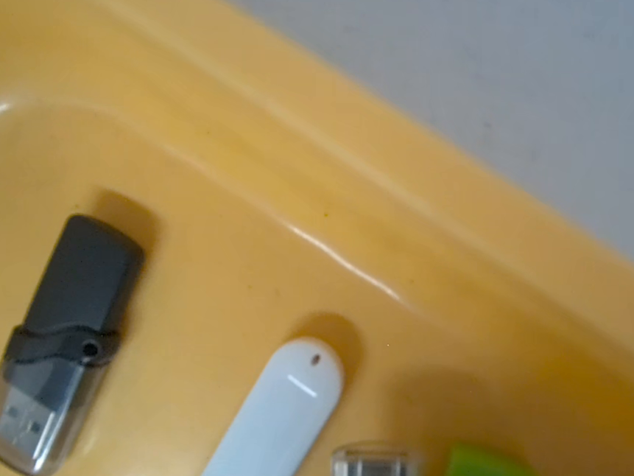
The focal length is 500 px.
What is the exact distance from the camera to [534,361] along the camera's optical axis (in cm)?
9.7

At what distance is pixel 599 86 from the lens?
0.324ft

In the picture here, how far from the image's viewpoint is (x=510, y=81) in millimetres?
103

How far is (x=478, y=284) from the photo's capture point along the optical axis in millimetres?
99

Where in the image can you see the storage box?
(188, 113)

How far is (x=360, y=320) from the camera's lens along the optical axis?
4.13 inches

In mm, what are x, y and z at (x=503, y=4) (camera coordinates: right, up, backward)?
(38, 43, -103)

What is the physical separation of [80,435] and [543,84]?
0.410 feet

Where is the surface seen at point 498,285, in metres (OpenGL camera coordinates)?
(0.037, -0.009, -0.098)

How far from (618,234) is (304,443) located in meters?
0.076

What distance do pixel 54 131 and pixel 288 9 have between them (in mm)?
56

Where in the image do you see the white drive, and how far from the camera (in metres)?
(257,466), 0.099 metres

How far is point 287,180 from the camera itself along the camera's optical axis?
10.8 centimetres

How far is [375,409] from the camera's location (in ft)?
0.340

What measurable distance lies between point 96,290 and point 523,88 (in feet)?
0.313

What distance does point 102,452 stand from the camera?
0.115 m
